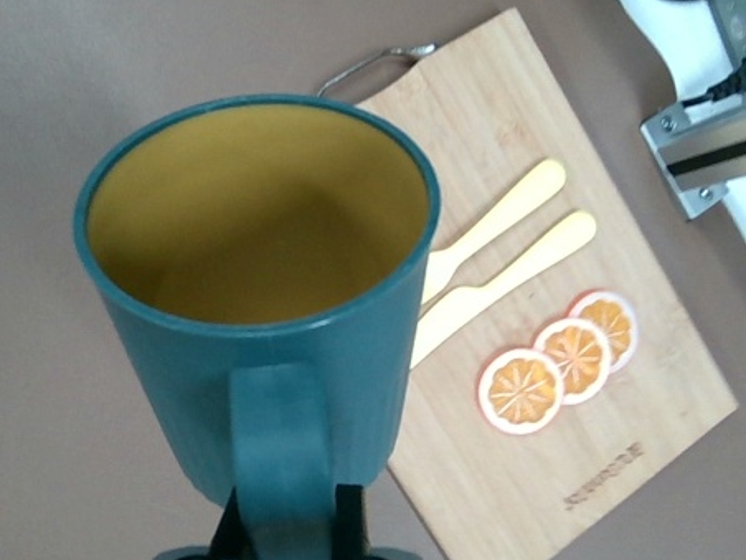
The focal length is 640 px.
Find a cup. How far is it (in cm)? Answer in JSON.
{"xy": [256, 228], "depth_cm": 19.4}
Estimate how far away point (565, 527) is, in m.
0.43
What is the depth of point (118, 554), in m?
0.39
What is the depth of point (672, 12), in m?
0.49
